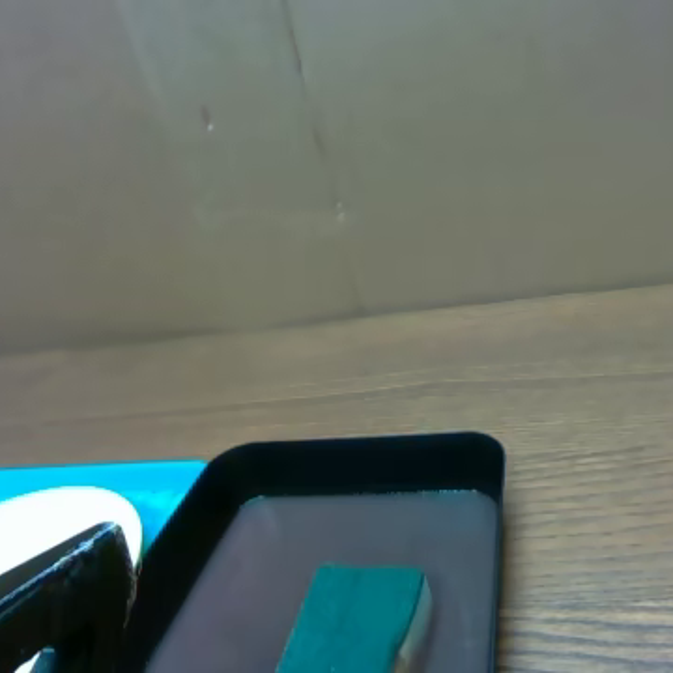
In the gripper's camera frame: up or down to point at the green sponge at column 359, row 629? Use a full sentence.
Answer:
Judging by the wrist camera, the tool tip reaches alignment with the green sponge at column 359, row 629 by moving down.
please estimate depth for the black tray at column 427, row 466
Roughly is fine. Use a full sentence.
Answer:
The estimated depth of the black tray at column 427, row 466 from the camera is 372 mm.
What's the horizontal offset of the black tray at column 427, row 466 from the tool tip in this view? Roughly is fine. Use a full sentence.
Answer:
The side-to-side move that centers the gripper on the black tray at column 427, row 466 is 3 mm to the right.
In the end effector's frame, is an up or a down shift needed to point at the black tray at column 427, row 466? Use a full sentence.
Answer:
In the tool frame, the vertical direction toward the black tray at column 427, row 466 is down.
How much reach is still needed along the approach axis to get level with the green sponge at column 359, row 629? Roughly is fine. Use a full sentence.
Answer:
Measured along the approach axis, the fingertips are short of the green sponge at column 359, row 629 by 116 mm.
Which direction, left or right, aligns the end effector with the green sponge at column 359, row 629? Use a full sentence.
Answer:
To center on the green sponge at column 359, row 629, the arm must translate left.
